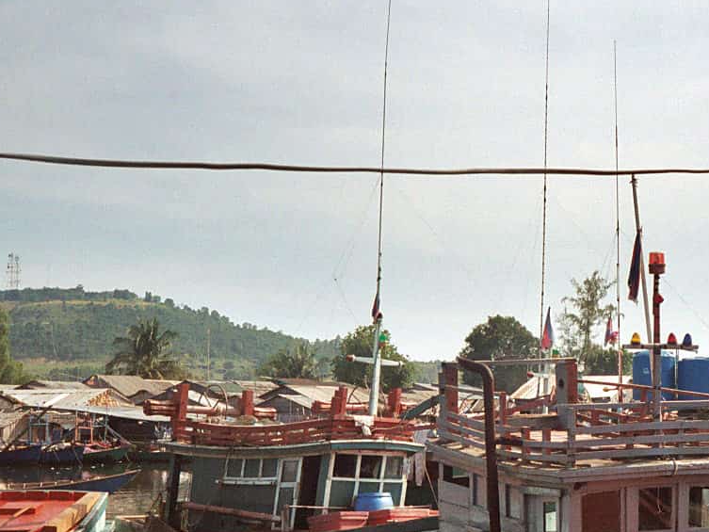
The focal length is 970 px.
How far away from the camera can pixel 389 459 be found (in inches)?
845

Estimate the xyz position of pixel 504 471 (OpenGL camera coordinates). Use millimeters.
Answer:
(1914, -2637, -12191)

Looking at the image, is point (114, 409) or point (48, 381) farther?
point (48, 381)

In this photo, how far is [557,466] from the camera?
37.1ft

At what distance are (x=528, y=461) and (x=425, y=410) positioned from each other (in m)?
14.8

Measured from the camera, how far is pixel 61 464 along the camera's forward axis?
5259 cm

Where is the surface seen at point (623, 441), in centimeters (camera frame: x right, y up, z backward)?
(346, -226, -1209)

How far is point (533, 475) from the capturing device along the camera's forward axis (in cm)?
1142

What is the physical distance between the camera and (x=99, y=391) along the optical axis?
54.5 m

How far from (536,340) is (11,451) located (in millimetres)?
37374

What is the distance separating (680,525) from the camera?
11315 mm

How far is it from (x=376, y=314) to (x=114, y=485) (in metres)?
17.9

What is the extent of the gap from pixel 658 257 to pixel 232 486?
12.9m

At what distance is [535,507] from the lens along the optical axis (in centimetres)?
1172

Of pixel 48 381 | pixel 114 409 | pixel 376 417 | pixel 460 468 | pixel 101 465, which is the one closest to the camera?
pixel 460 468

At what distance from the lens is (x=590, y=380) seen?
11.7m

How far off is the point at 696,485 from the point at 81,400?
42811 mm

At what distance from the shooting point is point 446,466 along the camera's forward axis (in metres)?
15.0

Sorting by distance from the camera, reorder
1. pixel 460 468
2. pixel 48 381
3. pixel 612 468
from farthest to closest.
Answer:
pixel 48 381
pixel 460 468
pixel 612 468

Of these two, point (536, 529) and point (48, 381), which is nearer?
point (536, 529)

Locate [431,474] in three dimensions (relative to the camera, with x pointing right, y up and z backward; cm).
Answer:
(181, -489, -2248)

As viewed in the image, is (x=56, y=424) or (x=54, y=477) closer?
(x=54, y=477)

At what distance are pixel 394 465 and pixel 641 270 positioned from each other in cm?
764
